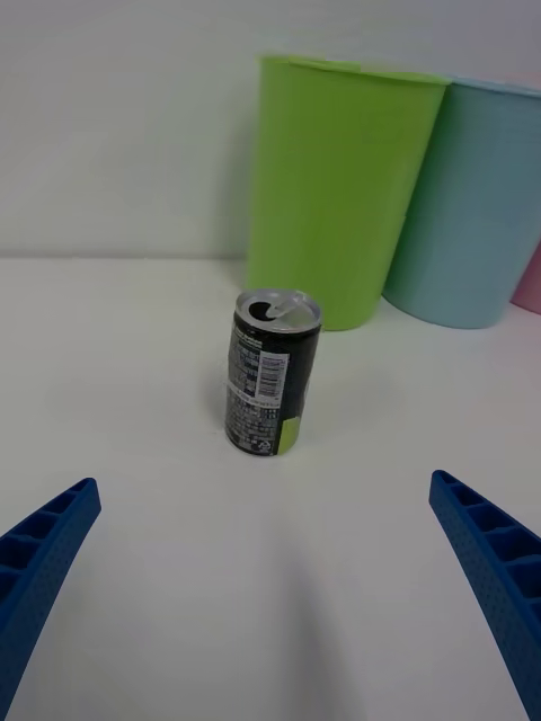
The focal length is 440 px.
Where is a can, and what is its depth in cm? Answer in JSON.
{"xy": [272, 371], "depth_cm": 25.7}
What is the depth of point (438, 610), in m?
0.223
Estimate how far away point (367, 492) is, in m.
0.283
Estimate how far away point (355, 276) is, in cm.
41.8
